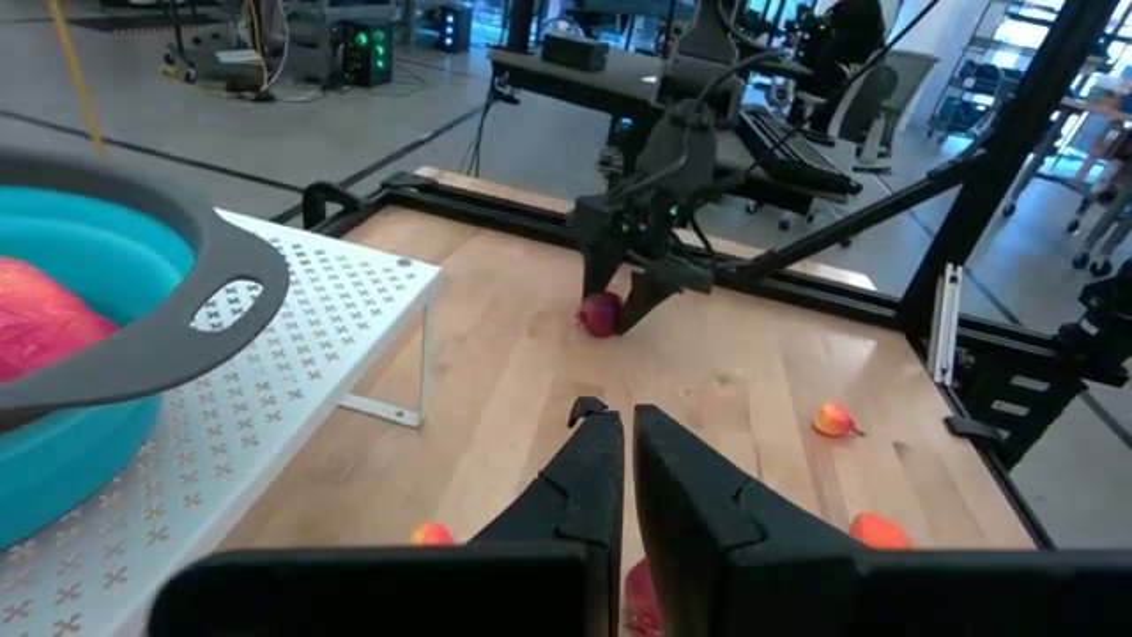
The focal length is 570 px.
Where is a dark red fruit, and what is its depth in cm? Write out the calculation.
Position in the image: (598, 312)
Endpoints: (592, 335), (604, 293)
Size in the image = √((604 − 592)² + (335 − 293)²) = 44 px
Physical size ≈ 4.6 cm
Distance = focal length × physical size ÷ size in the image = 570 × 4.6 ÷ 44 = 59.6 cm
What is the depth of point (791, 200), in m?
1.069
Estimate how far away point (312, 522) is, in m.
0.359
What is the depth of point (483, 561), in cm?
3.5
